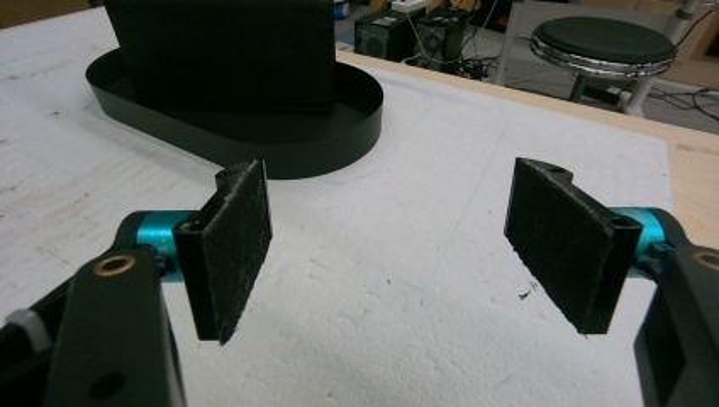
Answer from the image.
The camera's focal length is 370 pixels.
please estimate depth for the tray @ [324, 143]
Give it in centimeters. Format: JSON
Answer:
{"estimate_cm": 25.4}
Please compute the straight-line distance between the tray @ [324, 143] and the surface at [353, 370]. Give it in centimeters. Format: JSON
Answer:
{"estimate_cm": 14.8}
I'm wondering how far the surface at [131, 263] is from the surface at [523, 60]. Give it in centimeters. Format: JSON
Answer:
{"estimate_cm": 239.5}
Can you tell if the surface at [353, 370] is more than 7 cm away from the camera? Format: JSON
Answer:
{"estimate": true}
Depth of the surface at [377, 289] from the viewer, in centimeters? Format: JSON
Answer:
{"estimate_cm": 19.7}
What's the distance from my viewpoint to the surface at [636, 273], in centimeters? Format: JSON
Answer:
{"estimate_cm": 8.0}
